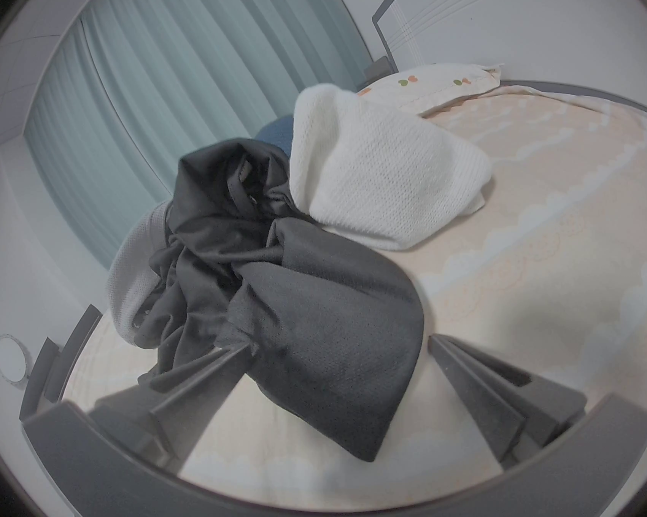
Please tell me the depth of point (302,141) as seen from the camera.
About 4.1 inches.
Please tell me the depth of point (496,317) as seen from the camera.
About 2.6 inches.
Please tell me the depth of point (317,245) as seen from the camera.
About 4.6 inches.
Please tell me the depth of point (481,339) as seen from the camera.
About 2.6 inches.
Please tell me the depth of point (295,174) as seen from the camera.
About 4.7 inches.
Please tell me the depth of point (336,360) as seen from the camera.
About 3.2 inches.
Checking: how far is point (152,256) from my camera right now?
About 7.8 inches.
